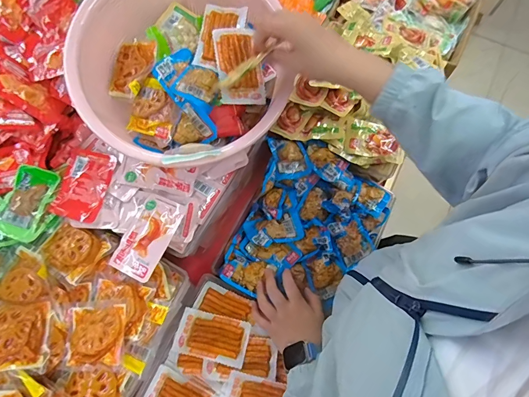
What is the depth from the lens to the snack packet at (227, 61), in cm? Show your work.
Opposite edges: (236, 29), (244, 105)
Physical size across the view ≈ 11.7 cm
Size in the image = sqrt((244 - 236)^2 + (105 - 29)^2) = 76 px
Focal length ≈ 350 px
Distance from the camera = focal length * physical size / size in the image = 350 * 11.7 / 76 = 53.9 cm
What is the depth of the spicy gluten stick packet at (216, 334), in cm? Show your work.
Opposite edges: (177, 329), (246, 347)
Physical size across the view ≈ 11.9 cm
Size in the image = sqrt((246 - 177)^2 + (347 - 329)^2) = 71 px
Distance from the camera = focal length * physical size / size in the image = 350 * 11.9 / 71 = 58.7 cm
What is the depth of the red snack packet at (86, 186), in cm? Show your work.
Opposite edges: (97, 152), (70, 219)
Physical size across the view ≈ 11.7 cm
Size in the image = sqrt((97 - 70)^2 + (219 - 152)^2) = 72 px
Distance from the camera = focal length * physical size / size in the image = 350 * 11.7 / 72 = 56.9 cm
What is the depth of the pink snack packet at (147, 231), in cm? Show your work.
Opposite edges: (163, 197), (125, 274)
Physical size across the view ≈ 13.3 cm
Size in the image = sqrt((163 - 125)^2 + (274 - 197)^2) = 86 px
Distance from the camera = focal length * physical size / size in the image = 350 * 13.3 / 86 = 54.1 cm
